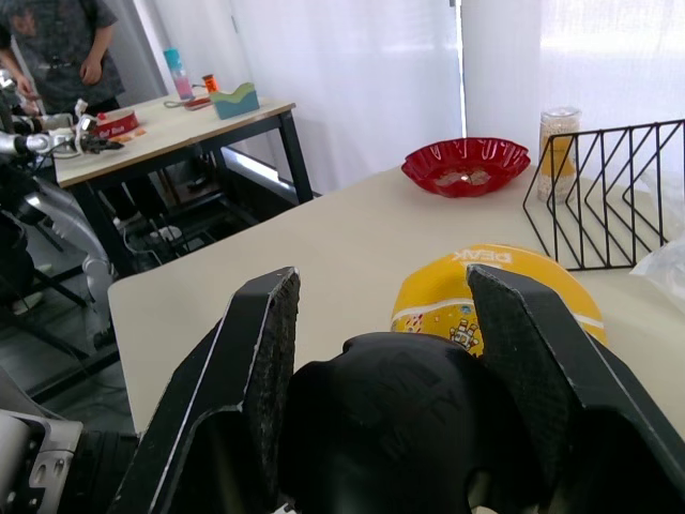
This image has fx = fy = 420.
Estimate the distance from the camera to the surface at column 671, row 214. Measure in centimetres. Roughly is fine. 56 cm
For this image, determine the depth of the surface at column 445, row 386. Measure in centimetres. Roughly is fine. 7 cm
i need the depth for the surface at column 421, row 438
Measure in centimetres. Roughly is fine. 6 cm
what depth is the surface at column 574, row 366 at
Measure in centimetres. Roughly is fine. 6 cm
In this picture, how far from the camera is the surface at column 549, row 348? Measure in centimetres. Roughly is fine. 6 cm
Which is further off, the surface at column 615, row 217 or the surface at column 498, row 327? The surface at column 615, row 217
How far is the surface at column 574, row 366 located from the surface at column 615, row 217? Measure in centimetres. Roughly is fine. 63 cm
